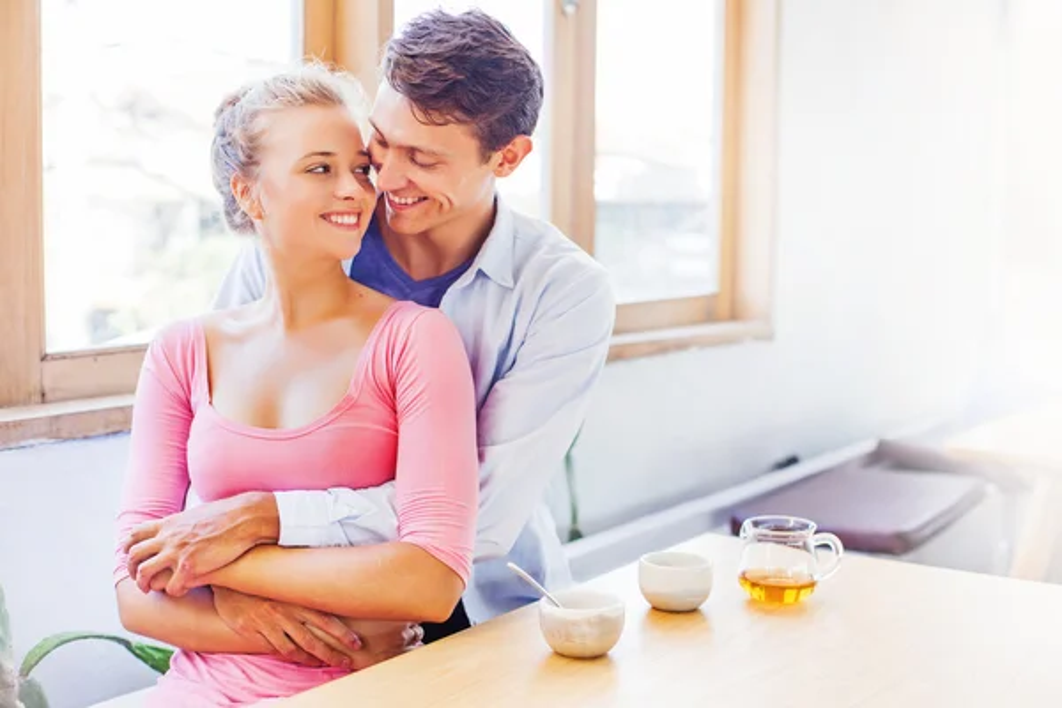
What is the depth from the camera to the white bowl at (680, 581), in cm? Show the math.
Edges: (637, 578), (713, 578)
Physical span across the line of sight ≈ 8.7 cm
Span in pixels = 713 − 637 = 76 px
Focal length ≈ 1340 px
Distance = focal length × physical span / span in pixels = 1340 × 8.7 / 76 = 153.4 cm
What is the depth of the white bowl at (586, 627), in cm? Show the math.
Edges: (539, 622), (624, 622)
Physical span across the line of sight ≈ 8.8 cm
Span in pixels = 624 − 539 = 85 px
Distance = focal length × physical span / span in pixels = 1340 × 8.8 / 85 = 138.7 cm
